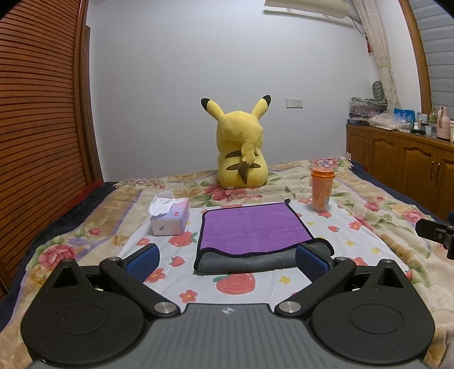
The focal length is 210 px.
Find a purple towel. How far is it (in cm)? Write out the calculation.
Pixel: (264, 230)
Opposite edges: (197, 245), (308, 230)
Span in the image = sqrt((308 - 197)^2 + (245 - 230)^2) = 112 px
Real span ≈ 29.9 cm
Depth = focal length * real span / span in the image = 210 * 29.9 / 112 = 56.1 cm
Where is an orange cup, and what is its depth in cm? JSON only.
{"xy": [322, 176], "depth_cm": 61.5}
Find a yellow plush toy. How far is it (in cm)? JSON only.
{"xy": [241, 165], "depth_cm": 90.0}
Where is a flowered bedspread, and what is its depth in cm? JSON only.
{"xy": [104, 232], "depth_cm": 61.1}
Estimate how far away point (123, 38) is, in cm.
143.1
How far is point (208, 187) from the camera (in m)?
1.04
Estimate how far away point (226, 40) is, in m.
1.55
